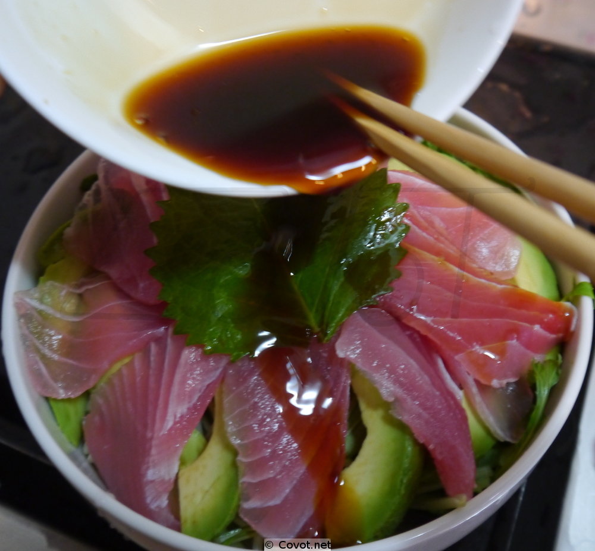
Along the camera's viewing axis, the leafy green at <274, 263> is 25 cm out.
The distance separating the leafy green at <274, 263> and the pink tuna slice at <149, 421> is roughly 6 cm.
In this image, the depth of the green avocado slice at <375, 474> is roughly 23 cm.
